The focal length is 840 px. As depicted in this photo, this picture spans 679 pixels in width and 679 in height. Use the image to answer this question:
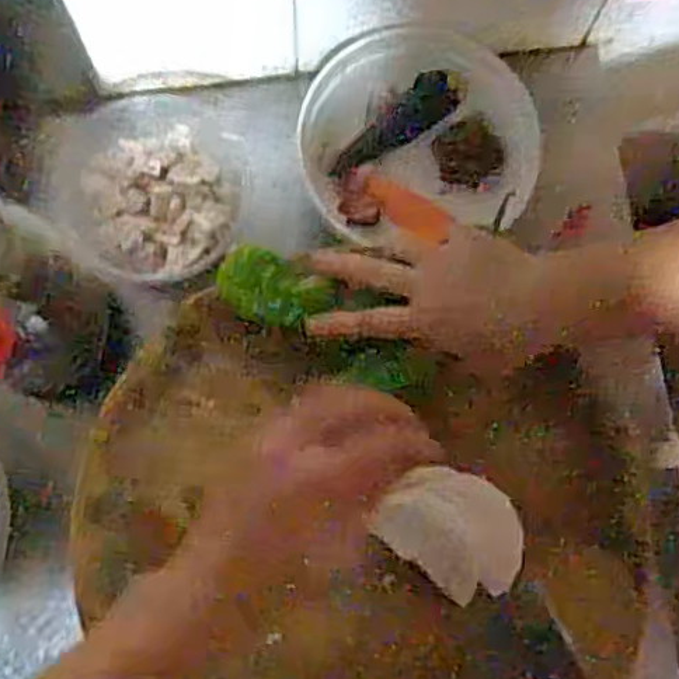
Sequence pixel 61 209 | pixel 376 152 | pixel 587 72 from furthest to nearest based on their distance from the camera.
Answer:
pixel 587 72, pixel 376 152, pixel 61 209

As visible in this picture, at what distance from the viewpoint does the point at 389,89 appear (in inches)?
28.02

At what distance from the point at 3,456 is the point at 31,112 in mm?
246

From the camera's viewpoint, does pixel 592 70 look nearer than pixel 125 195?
No

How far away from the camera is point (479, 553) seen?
545 millimetres

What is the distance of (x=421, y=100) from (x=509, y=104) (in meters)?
0.072

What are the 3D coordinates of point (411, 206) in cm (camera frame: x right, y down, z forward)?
(6.0, -10.9, 70.1)

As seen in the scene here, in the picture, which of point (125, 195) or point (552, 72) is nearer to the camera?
point (125, 195)

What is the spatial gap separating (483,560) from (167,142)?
0.396 meters

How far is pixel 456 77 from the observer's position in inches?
27.45

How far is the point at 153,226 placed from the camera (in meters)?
0.654

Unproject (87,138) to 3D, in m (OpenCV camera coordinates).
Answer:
(-0.194, -0.155, 0.654)

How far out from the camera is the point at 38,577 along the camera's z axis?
0.659m

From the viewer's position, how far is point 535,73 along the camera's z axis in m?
0.771

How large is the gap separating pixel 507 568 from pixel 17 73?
1.530 feet

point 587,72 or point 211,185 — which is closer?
point 211,185

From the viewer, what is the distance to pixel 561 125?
2.624 feet

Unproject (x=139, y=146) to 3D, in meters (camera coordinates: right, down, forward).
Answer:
(-0.156, -0.151, 0.663)

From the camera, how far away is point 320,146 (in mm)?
693

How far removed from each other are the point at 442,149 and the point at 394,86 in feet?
0.224

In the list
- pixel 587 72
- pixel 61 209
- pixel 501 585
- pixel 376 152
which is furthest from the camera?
pixel 587 72

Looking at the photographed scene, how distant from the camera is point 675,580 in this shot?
64.8cm

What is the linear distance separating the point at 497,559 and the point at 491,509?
0.032 m
